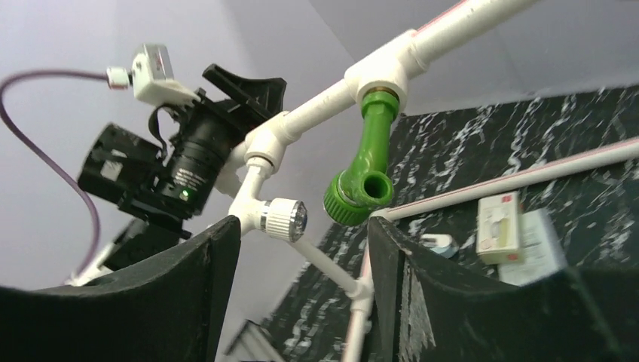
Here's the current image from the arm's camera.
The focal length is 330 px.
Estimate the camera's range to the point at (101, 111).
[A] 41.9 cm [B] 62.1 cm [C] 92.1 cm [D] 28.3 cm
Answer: [B] 62.1 cm
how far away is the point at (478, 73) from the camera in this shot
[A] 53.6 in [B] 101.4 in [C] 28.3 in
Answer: [C] 28.3 in
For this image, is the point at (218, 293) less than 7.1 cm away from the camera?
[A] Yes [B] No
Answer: [B] No
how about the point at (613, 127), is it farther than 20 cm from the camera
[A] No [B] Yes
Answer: [B] Yes
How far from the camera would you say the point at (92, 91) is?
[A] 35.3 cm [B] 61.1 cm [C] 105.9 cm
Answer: [B] 61.1 cm
